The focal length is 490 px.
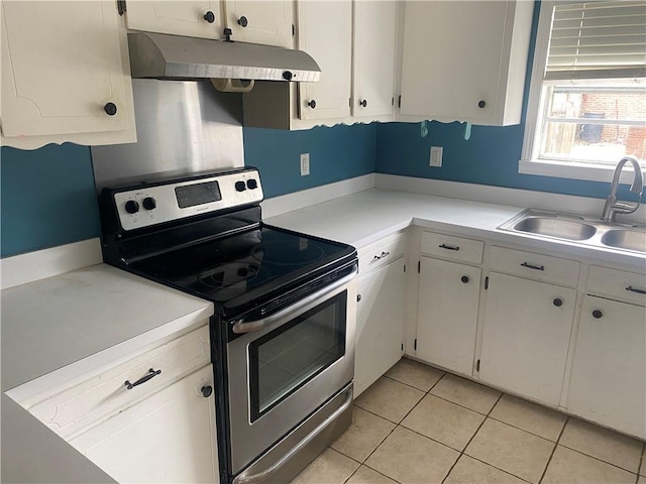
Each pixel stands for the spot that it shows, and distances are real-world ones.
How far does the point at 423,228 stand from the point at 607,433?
1.29m

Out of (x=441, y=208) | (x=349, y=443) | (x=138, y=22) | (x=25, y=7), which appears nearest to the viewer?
(x=25, y=7)

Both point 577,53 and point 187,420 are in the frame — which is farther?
point 577,53

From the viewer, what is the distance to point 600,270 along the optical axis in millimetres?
2084

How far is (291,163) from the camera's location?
8.46 ft

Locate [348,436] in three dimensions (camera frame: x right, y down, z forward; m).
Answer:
(0.12, 0.90, 2.27)

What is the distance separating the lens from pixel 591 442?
2.24 metres

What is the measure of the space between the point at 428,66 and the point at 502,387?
5.65ft

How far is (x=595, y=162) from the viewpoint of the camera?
2553 millimetres

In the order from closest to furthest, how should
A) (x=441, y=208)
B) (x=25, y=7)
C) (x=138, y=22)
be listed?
(x=25, y=7)
(x=138, y=22)
(x=441, y=208)

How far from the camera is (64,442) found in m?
0.83

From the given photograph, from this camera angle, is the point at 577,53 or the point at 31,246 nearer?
the point at 31,246

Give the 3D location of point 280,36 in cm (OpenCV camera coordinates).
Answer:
(-17, -79, 189)

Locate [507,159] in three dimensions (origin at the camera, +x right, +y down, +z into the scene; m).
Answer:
(1.05, -0.47, 2.78)

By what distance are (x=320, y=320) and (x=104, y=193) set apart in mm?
917

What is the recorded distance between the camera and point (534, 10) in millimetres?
2498

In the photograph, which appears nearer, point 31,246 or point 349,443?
point 31,246

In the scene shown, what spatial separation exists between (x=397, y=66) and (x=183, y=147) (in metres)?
1.30

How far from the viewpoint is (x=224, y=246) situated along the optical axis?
201cm

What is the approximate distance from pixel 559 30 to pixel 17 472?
9.15ft

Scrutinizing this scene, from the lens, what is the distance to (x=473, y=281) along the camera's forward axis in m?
2.44

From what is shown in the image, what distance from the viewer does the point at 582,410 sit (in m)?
2.28

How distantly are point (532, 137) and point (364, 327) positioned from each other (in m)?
1.40
